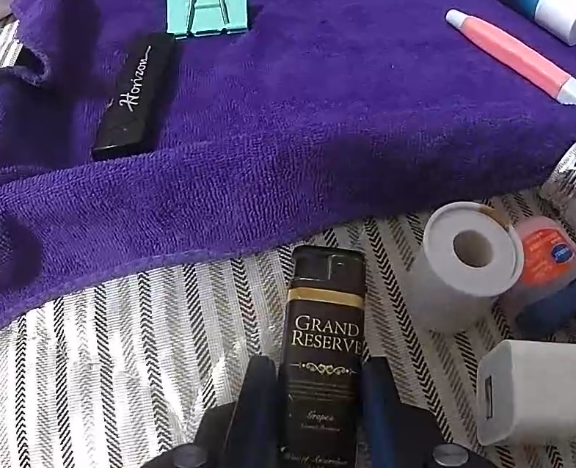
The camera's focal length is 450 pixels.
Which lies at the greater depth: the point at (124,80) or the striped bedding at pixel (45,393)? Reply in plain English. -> Probably the point at (124,80).
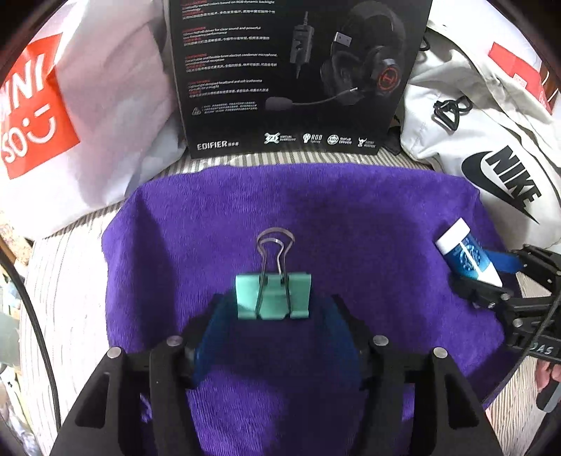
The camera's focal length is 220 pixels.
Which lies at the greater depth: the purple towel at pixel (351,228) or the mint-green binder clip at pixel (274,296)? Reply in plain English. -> Probably the purple towel.
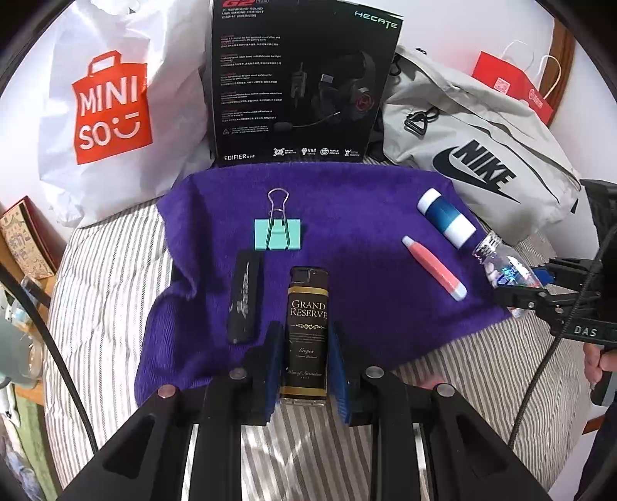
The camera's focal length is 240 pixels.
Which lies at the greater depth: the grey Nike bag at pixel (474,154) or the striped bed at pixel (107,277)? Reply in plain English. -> Probably the grey Nike bag.
